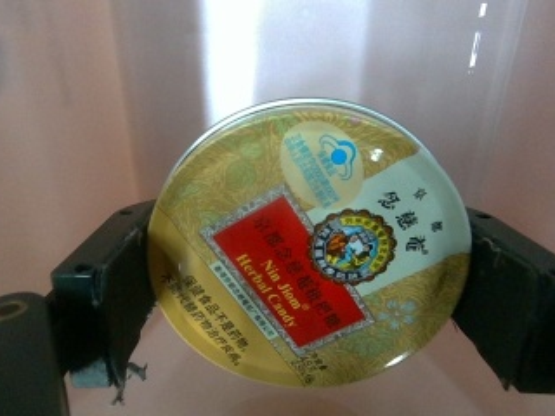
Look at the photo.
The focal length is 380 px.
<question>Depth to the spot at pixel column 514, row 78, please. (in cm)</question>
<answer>Approx. 14 cm.</answer>
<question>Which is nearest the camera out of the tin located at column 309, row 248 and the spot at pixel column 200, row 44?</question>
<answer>The tin located at column 309, row 248.</answer>
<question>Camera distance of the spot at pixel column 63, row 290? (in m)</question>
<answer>Approx. 0.06 m.</answer>
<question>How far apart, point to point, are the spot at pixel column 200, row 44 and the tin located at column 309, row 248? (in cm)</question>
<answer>Approx. 10 cm.</answer>
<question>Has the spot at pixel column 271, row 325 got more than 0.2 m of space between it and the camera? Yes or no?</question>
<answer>No.</answer>
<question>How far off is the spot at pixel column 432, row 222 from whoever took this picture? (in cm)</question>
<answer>Approx. 8 cm.</answer>
